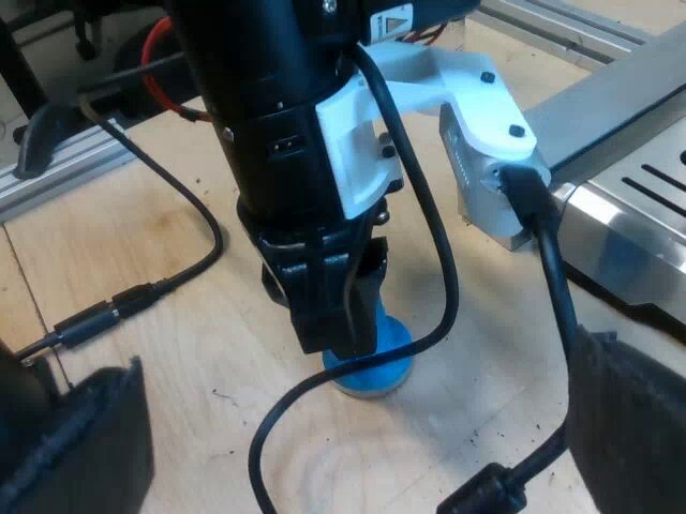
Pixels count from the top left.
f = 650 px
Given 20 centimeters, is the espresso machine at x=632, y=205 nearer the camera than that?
no

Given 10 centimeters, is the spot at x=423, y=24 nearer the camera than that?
no

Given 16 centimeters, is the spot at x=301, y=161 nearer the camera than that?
no

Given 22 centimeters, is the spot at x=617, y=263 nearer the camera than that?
no

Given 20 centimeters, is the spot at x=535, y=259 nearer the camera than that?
no

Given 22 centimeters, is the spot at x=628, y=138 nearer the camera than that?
no

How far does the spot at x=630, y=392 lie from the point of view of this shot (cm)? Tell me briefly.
Its depth is about 9.3 centimeters.

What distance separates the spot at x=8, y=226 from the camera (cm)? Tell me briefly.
About 51.0 centimeters.

